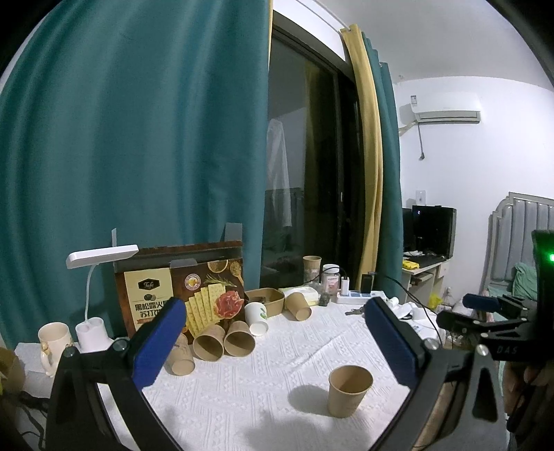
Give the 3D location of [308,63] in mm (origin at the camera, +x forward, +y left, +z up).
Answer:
(1157, -250, 1258)

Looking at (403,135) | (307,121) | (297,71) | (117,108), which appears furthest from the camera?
(403,135)

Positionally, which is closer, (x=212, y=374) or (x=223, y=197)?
(x=212, y=374)

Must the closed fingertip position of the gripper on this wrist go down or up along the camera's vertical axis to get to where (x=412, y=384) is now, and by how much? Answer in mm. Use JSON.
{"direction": "down", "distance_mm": 22}

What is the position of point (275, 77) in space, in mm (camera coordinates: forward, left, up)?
(999, -8, 933)

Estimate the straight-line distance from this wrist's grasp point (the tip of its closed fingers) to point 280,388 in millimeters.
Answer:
351

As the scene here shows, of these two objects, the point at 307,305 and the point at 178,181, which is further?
the point at 307,305

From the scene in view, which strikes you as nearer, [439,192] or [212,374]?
[212,374]

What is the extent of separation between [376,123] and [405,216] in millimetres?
957

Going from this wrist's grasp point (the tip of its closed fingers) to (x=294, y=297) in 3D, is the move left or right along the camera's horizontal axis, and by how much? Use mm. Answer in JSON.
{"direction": "right", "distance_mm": 65}

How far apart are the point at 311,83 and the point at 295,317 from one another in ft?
4.769

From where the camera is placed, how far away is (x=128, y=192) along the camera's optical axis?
17.58 inches

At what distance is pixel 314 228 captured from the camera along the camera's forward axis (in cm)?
145.1

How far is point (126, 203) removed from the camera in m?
0.448

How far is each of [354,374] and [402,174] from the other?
2.292 meters

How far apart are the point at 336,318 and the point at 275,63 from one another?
136.3cm

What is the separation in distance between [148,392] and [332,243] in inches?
50.32

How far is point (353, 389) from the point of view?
29.4cm

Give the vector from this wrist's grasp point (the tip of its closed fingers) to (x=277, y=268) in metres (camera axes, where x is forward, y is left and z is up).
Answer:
(1.329, -0.022, -0.186)

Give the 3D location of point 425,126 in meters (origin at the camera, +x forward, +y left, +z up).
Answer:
(1.676, -1.676, 1.215)

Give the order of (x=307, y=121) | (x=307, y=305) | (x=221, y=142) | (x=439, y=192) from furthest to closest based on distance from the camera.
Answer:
(x=439, y=192) → (x=307, y=121) → (x=307, y=305) → (x=221, y=142)

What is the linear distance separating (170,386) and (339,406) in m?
0.327

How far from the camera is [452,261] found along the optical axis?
5.158 feet

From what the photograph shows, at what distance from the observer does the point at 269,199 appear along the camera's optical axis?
1.522 metres

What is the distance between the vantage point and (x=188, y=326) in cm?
47.8

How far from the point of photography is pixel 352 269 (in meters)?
1.256

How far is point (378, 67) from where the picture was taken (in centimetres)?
118.0
